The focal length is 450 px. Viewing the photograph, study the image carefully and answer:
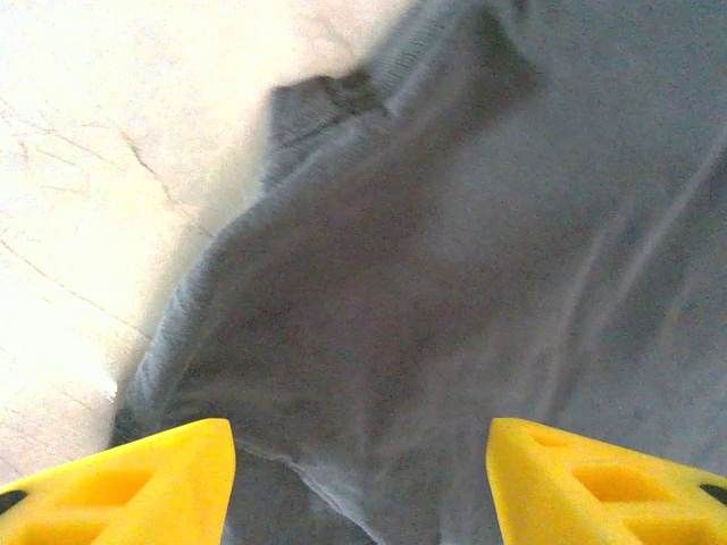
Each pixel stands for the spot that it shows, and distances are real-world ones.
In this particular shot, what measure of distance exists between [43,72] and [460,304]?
206 millimetres

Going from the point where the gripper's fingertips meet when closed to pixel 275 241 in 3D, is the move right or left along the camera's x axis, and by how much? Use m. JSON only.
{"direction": "left", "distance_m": 0.035}

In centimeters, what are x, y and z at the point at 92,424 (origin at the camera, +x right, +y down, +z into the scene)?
(-11.2, 6.4, 18.7)

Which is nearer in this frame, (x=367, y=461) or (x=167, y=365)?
(x=167, y=365)

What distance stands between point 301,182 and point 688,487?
15.4 centimetres

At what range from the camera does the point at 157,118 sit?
152 mm

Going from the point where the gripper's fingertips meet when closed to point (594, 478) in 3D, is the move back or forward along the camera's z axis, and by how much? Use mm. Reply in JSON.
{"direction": "back", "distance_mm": 22}

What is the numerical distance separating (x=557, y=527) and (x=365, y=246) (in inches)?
6.04

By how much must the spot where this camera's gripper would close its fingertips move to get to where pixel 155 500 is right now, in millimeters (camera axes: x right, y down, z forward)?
(-29, -4, -32)

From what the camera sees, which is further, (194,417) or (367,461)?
(367,461)

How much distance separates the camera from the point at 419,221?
0.214 m

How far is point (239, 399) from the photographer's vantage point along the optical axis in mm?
211

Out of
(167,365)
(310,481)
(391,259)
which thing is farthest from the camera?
(310,481)

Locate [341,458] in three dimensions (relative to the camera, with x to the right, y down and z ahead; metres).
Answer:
(-0.009, 0.107, 0.259)

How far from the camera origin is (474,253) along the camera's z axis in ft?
0.780

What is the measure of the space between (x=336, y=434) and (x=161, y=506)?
19.7 centimetres

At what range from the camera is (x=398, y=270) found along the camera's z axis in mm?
220

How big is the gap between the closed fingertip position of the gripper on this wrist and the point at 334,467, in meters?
0.185

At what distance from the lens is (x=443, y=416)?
28.1cm

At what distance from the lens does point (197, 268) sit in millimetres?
178

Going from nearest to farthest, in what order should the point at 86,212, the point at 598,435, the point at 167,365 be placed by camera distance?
the point at 86,212, the point at 167,365, the point at 598,435

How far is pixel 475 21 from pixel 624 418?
0.293 m

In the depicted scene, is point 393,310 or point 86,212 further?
point 393,310

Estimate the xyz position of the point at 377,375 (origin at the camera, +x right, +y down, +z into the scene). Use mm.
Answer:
(11, 55, 243)

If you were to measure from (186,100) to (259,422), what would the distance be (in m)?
0.151

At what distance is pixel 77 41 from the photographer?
135 mm

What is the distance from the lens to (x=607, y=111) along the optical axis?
236mm
